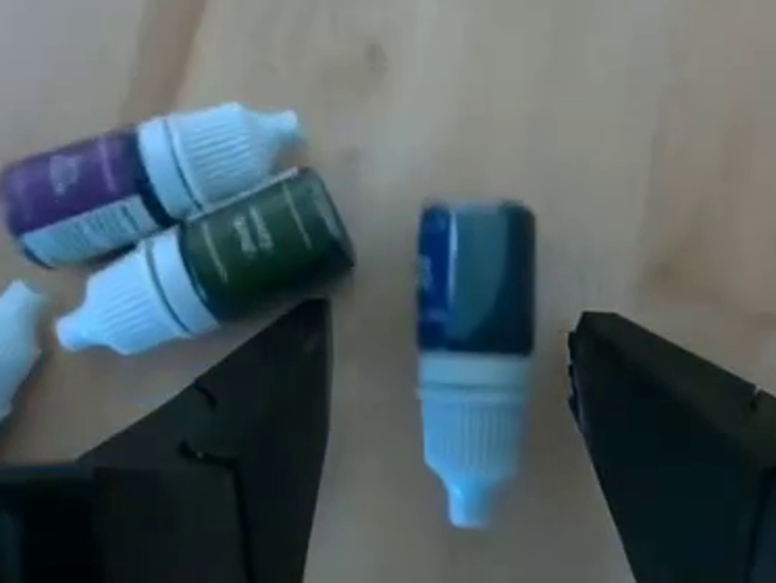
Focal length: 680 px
Robot, is the blue-labelled food coloring bottle at (469, 323) under 0.8in from your finger tips?
Yes

